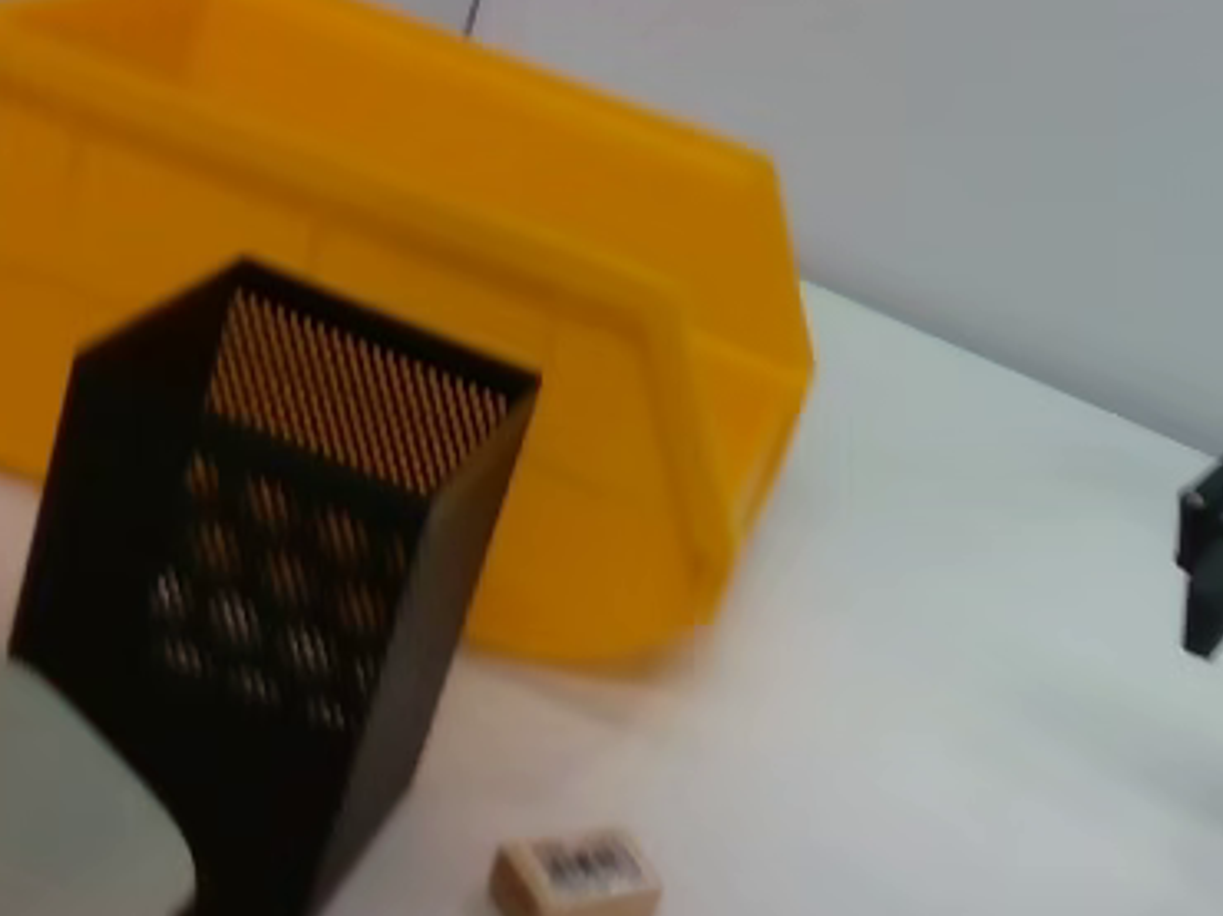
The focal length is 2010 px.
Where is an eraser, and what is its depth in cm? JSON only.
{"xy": [573, 884], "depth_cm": 44.0}
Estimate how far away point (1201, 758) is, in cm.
61.6
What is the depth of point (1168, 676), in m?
0.659
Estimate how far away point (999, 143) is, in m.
0.873
